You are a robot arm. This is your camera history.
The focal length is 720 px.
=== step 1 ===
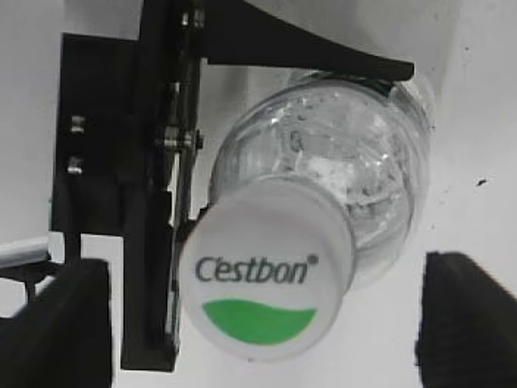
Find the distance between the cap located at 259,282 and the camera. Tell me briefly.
About 12.6 centimeters from the camera.
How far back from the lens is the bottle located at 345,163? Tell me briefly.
17.8 centimeters or so.
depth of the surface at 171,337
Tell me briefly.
Somewhere near 25.0 centimeters.
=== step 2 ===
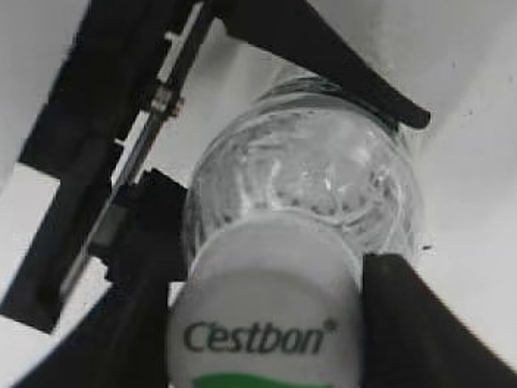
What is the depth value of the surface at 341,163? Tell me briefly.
Its depth is about 15.3 centimeters.
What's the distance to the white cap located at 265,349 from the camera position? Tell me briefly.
Depth: 10.2 centimeters.
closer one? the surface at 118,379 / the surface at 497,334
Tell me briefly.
the surface at 118,379
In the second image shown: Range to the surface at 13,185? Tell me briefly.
It's 30.3 centimeters away.
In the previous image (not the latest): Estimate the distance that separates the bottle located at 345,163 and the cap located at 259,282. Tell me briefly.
About 6.1 centimeters apart.
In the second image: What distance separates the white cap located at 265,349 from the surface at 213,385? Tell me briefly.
Looks like 0.9 centimeters.
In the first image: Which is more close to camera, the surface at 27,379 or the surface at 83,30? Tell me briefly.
The surface at 27,379 is in front.
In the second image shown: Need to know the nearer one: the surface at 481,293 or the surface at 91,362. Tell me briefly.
That's the surface at 91,362.
